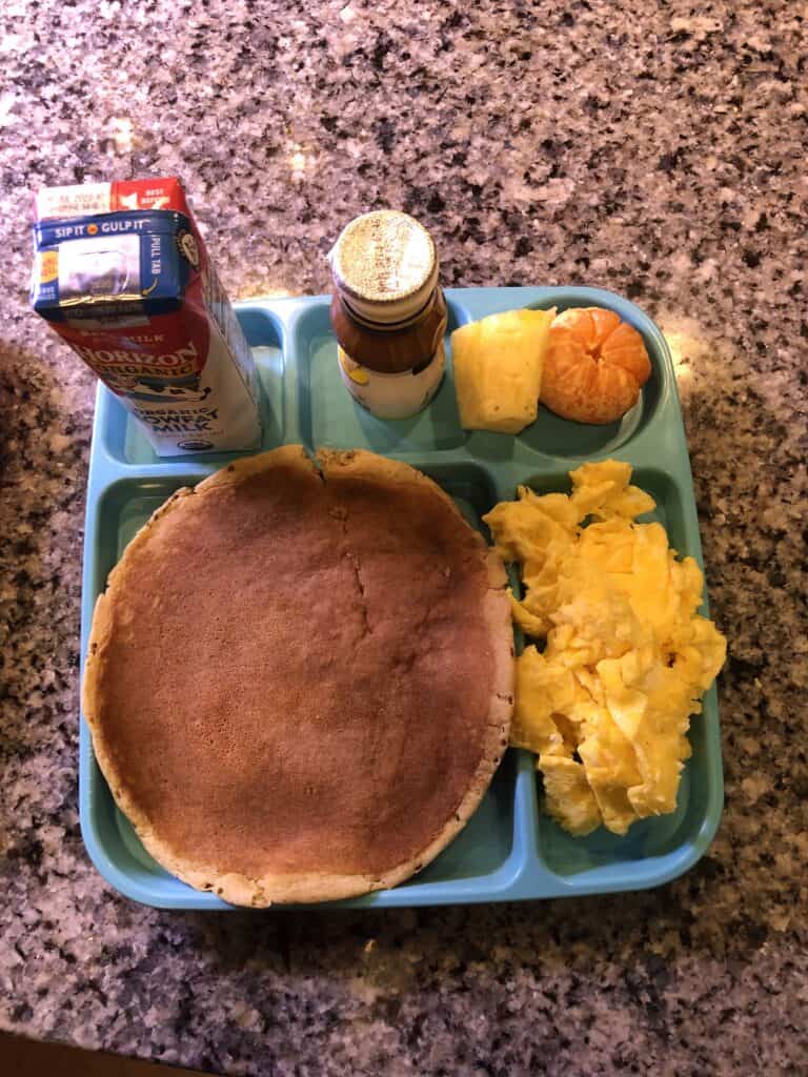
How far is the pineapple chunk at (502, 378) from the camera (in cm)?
41.3
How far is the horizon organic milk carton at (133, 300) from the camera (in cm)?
32.6
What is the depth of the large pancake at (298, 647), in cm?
40.8
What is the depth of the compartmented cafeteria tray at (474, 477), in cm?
43.1
